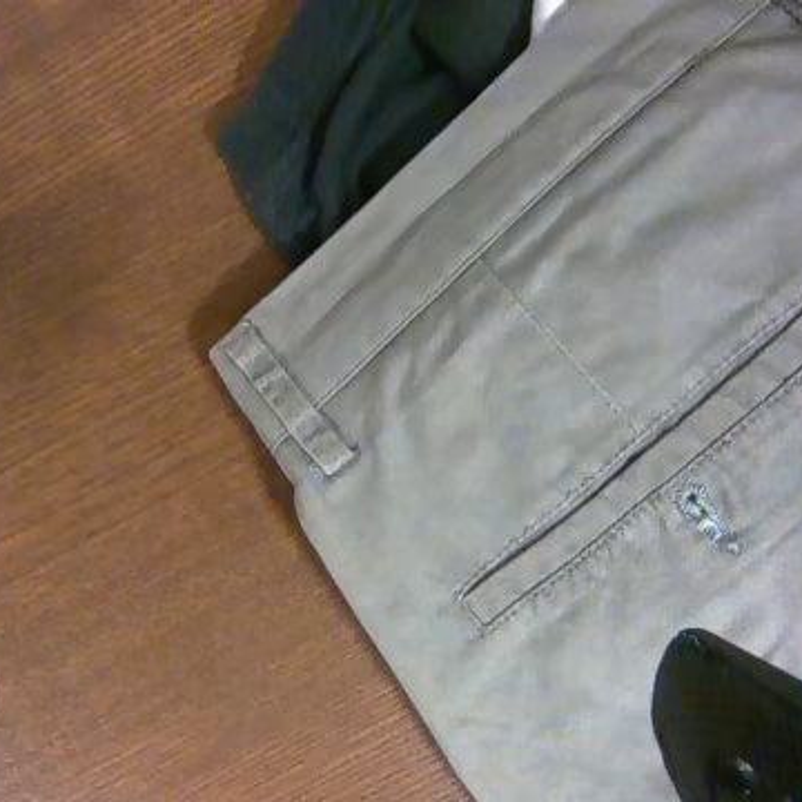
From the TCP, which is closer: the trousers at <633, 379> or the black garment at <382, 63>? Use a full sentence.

Looking at the trousers and the black garment at <382, 63>, the one closer to the robot's fingers is the trousers.

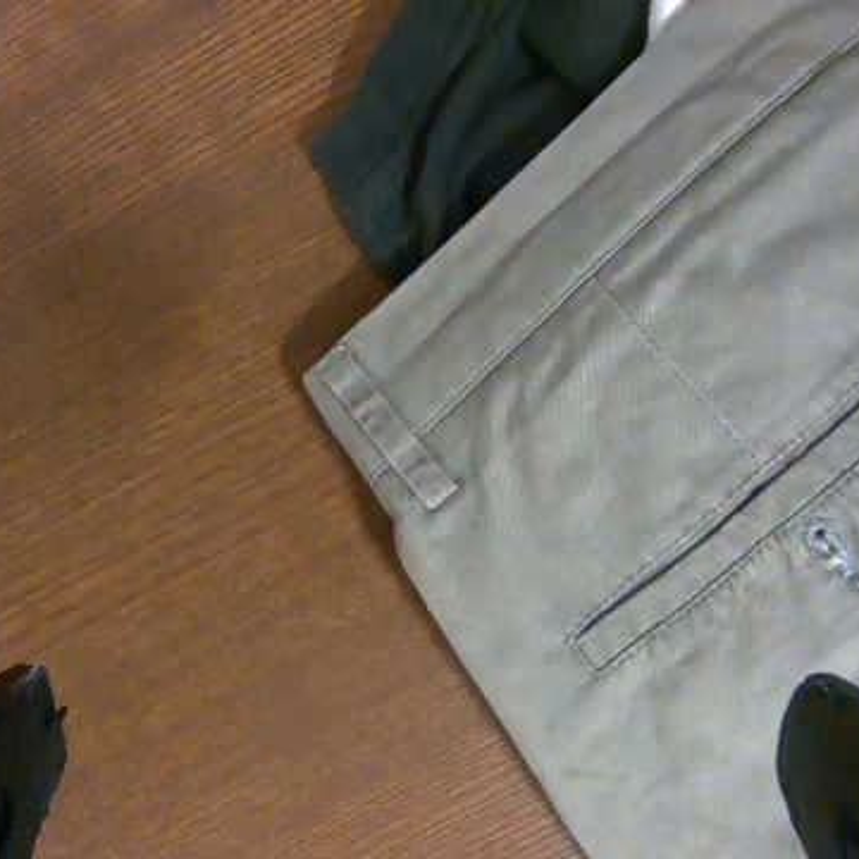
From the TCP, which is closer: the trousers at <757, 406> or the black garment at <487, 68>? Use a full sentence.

Looking at the trousers and the black garment at <487, 68>, the one closer to the robot's fingers is the trousers.

